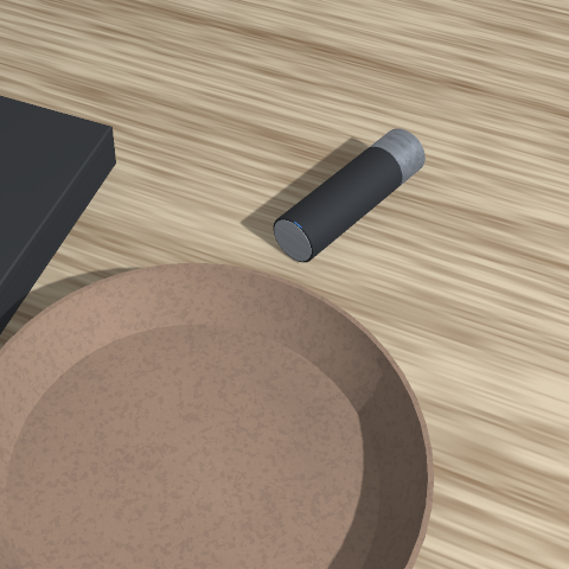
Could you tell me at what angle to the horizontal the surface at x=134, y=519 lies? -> ~0°
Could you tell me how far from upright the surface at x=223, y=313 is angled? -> ~35°
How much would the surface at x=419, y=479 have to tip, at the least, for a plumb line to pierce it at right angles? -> ~64°
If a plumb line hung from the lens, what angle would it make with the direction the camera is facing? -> ~39°
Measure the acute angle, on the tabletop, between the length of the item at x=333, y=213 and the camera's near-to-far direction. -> ~37°
